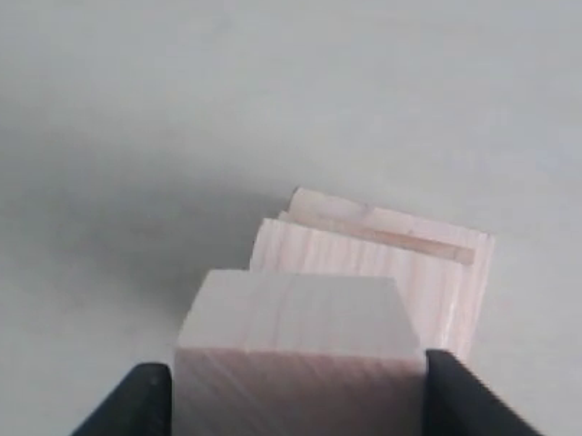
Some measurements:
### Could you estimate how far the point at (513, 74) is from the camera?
I'd say 13.9 inches.

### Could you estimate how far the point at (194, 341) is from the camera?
I'd say 4.3 inches.

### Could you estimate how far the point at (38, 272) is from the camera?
I'd say 14.8 inches.

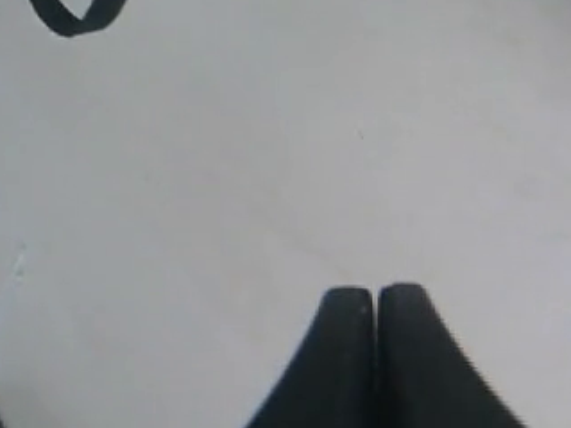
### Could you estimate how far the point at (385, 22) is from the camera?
I'd say 15.5 inches.

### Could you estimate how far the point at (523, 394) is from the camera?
I'd say 12.3 inches.

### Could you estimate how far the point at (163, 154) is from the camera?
I'd say 19.0 inches.

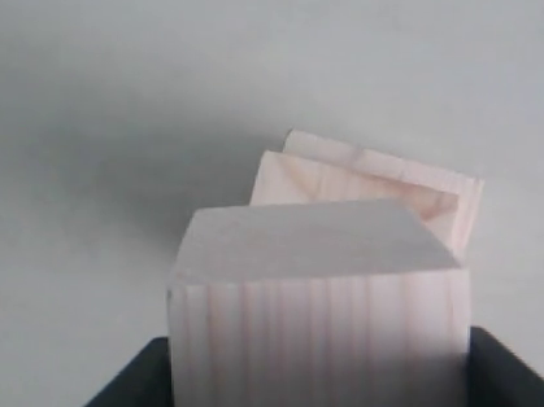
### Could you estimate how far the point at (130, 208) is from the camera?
I'd say 13.9 inches.

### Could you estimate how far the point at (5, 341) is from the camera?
I'd say 14.4 inches.

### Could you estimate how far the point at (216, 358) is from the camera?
I'd say 4.0 inches.

